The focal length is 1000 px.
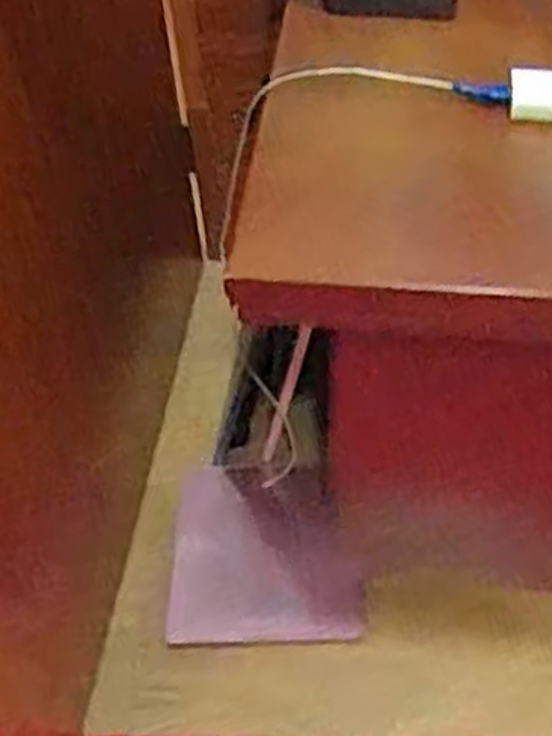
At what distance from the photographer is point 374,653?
129.9cm

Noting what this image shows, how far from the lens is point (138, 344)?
59.50 inches

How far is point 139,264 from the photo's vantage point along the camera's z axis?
147.6 cm

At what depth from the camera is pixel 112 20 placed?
3.888ft

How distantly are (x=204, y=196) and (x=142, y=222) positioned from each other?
13.3 cm

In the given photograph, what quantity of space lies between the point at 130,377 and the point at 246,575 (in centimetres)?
33.3

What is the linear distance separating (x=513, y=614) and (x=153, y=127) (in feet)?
2.648

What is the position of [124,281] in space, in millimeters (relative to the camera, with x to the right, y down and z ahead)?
(-211, -127, 1445)

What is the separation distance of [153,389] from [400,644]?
53.8cm

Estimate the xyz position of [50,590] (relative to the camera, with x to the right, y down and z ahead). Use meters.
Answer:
(-0.256, 0.251, 1.245)

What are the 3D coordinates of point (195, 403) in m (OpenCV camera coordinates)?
(-0.129, 0.052, 1.692)

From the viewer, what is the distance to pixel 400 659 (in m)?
1.289

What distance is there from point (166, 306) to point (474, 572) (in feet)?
2.000

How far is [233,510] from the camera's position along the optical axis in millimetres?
1415

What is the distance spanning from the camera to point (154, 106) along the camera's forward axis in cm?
138.0

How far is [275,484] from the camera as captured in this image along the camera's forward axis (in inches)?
54.64

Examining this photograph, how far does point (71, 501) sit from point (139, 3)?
611 mm

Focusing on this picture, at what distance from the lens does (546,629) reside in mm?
1247
